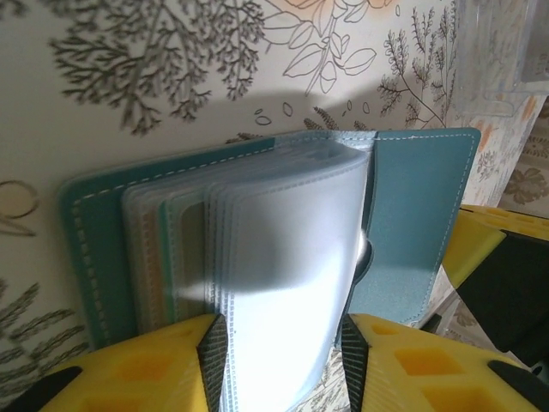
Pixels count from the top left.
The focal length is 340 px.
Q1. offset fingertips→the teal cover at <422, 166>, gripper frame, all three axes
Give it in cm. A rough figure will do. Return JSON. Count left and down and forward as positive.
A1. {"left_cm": -6, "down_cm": -3, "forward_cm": 6}

